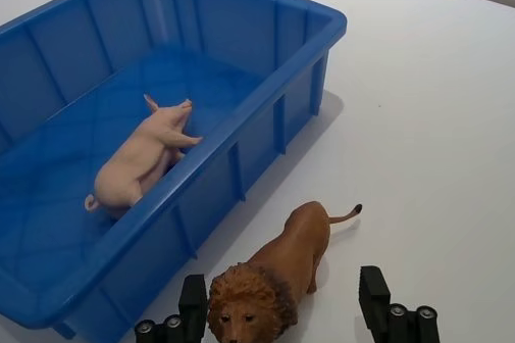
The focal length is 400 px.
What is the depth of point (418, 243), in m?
0.23
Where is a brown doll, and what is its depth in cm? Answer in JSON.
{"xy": [279, 266], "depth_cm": 16.5}
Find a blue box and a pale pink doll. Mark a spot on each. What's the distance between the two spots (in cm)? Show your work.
Blue box: at (243, 162), depth ≈ 22.8 cm
Pale pink doll: at (143, 155), depth ≈ 23.4 cm
Gap across the image ≈ 5.9 cm
Depth gap = 23.4 − 22.8 = 0.6 cm
Total distance = √(gap across the image² + depth gap²) = √(5.9² + 0.6²) = 5.9 cm
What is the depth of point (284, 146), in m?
0.26
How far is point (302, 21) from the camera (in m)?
0.27
